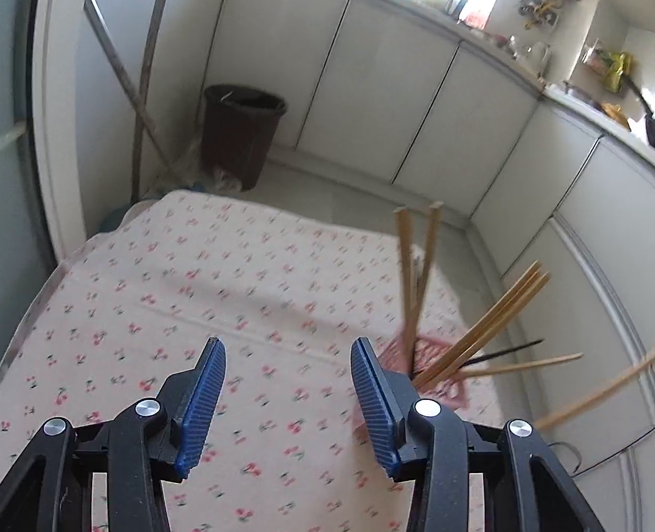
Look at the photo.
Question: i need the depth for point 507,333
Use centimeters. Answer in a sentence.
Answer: In this image, the depth of point 507,333 is roughly 98.4cm.

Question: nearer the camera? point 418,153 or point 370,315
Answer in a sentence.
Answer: Looking at point 418,153 and point 370,315, what sits nearer the lens is point 370,315.

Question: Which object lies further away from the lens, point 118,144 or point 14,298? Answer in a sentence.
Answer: Of point 118,144 and point 14,298, the camera is farther from point 118,144.

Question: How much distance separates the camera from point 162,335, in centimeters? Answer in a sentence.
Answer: From the lens, point 162,335 is about 30.7cm away.

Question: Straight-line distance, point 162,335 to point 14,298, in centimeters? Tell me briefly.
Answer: Straight-line distance, point 162,335 to point 14,298: 20.6cm.

